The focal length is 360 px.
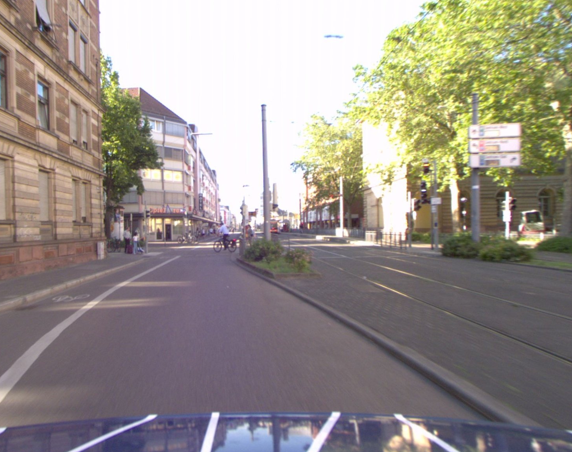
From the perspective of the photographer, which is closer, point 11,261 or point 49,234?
point 11,261

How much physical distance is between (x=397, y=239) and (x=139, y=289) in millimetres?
16483

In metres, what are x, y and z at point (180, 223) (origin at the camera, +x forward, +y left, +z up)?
(46.49, 14.72, 0.37)

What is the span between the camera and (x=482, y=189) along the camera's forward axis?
4019 cm

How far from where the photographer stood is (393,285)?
9.19 m

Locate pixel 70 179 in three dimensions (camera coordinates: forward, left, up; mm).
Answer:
(14540, 9822, 2125)

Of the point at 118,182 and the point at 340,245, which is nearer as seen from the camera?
the point at 340,245

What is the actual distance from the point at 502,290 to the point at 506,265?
5144mm

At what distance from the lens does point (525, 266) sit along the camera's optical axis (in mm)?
12812

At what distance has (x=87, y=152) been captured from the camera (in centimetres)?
1685

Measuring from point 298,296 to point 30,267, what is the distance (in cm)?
996

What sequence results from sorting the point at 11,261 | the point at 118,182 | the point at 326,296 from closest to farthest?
the point at 326,296 → the point at 11,261 → the point at 118,182

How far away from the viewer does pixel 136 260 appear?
58.3 feet

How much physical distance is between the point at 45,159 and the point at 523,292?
1536cm

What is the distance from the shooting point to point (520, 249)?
13.6m

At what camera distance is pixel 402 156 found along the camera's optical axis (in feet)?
109

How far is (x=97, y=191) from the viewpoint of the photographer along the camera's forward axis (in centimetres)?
1772

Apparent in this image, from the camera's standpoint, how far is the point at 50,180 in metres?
13.2

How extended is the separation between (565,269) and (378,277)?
5.24 meters

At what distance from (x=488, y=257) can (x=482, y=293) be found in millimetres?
7079

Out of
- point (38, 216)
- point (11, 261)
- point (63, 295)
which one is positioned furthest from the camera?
point (38, 216)

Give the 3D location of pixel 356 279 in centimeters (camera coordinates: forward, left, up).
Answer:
(1003, -172, -143)

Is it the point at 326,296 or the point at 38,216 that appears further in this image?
the point at 38,216
